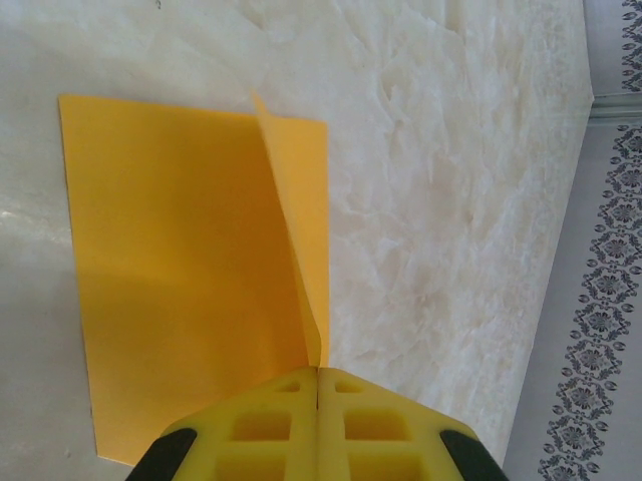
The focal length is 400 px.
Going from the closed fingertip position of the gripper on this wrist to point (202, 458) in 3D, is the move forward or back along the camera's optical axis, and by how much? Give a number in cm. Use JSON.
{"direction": "back", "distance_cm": 3.7}

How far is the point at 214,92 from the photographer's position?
126 millimetres

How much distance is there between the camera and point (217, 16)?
0.122 metres

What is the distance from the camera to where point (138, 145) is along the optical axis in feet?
0.358

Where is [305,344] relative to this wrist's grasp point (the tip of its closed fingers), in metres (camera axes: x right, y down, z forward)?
(-0.005, 0.011, 0.086)

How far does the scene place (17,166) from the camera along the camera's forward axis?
0.091 meters

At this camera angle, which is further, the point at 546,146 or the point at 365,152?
the point at 546,146

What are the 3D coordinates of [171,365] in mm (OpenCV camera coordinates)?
(-47, 40, 128)

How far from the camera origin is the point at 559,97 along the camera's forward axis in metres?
0.466

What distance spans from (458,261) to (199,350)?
0.231 metres

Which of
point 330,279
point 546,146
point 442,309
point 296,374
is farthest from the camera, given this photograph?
point 546,146

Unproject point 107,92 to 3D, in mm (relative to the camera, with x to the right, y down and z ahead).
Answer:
(-54, -40, 103)

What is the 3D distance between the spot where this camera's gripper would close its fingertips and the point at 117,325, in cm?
6.2

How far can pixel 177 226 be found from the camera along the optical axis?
121mm

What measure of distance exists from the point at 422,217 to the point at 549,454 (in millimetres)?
554

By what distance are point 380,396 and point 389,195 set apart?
15.2 centimetres

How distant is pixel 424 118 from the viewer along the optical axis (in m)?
0.230

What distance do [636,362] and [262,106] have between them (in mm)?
677

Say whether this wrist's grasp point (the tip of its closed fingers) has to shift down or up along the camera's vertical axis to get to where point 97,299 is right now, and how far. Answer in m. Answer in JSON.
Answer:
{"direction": "up", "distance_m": 0.019}

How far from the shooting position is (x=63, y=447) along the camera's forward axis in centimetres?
10.9

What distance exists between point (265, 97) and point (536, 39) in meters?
0.344

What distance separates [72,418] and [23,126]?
7.8 centimetres

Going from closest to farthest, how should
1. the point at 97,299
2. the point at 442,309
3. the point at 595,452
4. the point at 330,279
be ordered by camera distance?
the point at 97,299, the point at 330,279, the point at 442,309, the point at 595,452

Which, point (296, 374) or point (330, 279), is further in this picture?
point (330, 279)

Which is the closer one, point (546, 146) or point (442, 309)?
point (442, 309)

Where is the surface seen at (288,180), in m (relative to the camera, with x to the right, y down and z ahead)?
(-0.010, -0.025, 0.156)

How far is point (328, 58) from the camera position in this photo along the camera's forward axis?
162 millimetres
